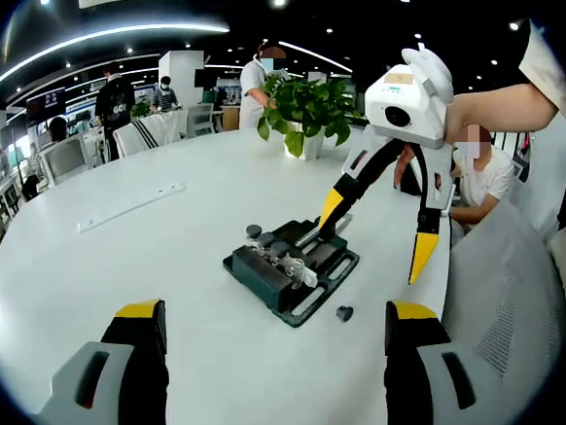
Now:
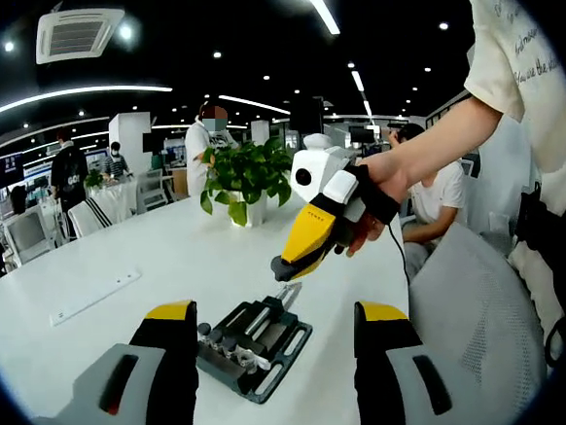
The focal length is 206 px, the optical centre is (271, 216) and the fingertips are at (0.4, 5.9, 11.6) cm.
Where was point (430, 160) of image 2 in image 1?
[498, 120]
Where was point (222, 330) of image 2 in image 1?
[273, 235]
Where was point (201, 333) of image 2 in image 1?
[249, 235]
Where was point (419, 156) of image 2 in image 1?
[489, 112]
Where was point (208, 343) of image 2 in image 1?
[254, 248]
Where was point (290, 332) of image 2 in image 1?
[337, 257]
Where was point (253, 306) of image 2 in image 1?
[303, 225]
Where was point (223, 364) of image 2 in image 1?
[267, 271]
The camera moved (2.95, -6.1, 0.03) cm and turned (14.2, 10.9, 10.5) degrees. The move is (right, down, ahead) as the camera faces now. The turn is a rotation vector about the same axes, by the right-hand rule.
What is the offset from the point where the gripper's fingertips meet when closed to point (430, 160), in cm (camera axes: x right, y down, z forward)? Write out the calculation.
Same point in image 1: (498, 120)
Lens distortion: too large to triangulate
Estimated depth ≈ 20.7 cm
Right of the camera ≈ 21.1 cm
Down from the camera ≈ -7.4 cm
Offset = (right, down, depth) − fingertips = (21.1, -7.4, 20.7) − (0.4, 5.9, 11.6) = (20.7, -13.3, 9.1) cm
Between the fingers? no
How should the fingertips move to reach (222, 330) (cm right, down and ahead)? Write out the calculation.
Same point in image 1: (273, 235)
Lens distortion: too large to triangulate
Estimated depth ≈ 24.3 cm
Right of the camera ≈ -6.7 cm
Down from the camera ≈ 15.4 cm
Offset = (right, down, depth) − fingertips = (-6.7, 15.4, 24.3) − (0.4, 5.9, 11.6) = (-7.1, 9.5, 12.7) cm
Between the fingers? no
